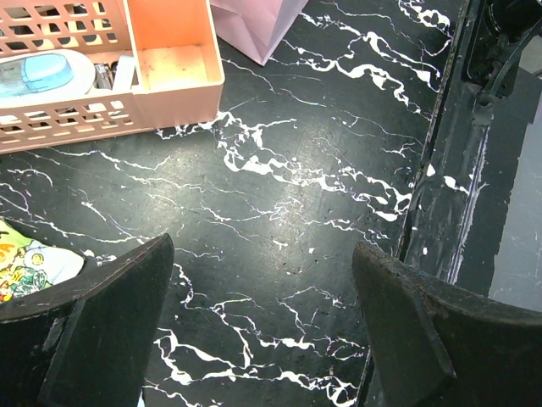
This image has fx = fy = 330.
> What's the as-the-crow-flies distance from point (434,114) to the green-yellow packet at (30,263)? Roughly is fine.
~18 in
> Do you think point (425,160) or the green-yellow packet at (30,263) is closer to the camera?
the green-yellow packet at (30,263)
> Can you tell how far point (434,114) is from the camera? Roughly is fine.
~16 in
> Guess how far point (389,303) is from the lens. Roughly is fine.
~4 in
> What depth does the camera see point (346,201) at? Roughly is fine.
~14 in
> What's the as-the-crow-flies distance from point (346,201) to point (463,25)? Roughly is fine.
~11 in
